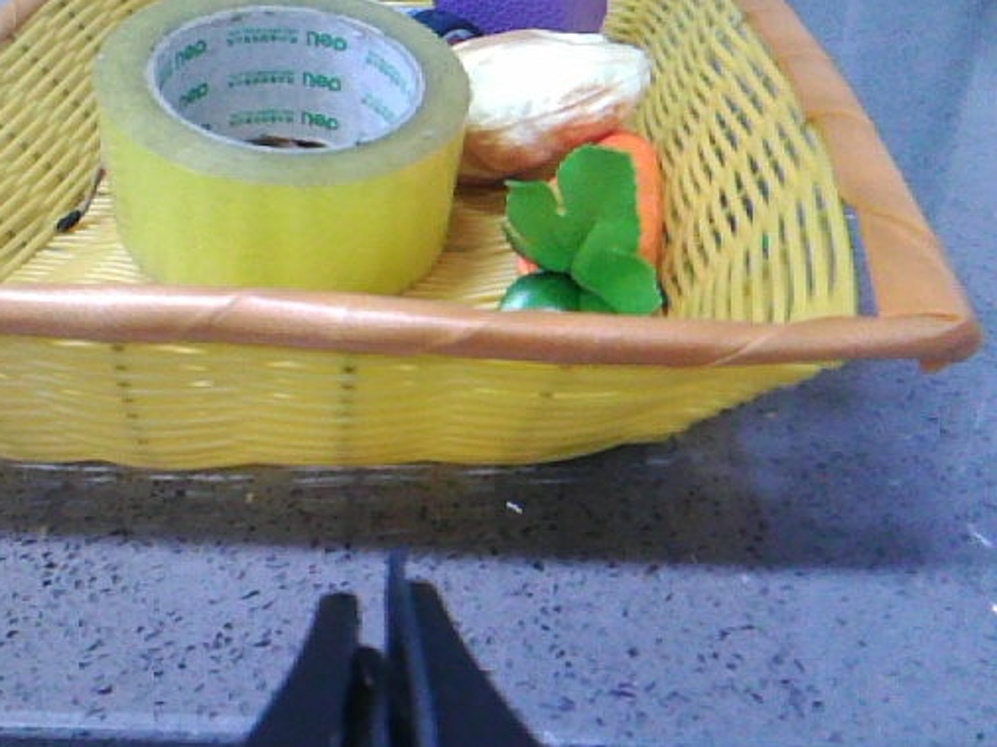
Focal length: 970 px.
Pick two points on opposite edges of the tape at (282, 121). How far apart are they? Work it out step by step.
True size ≈ 10.1 cm
Opposite edges: (100, 128), (460, 144)
Apparent size = √((460 - 100)² + (144 - 128)²) = 360 px
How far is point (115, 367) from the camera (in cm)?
20.3
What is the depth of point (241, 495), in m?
0.236
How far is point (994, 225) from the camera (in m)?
0.341
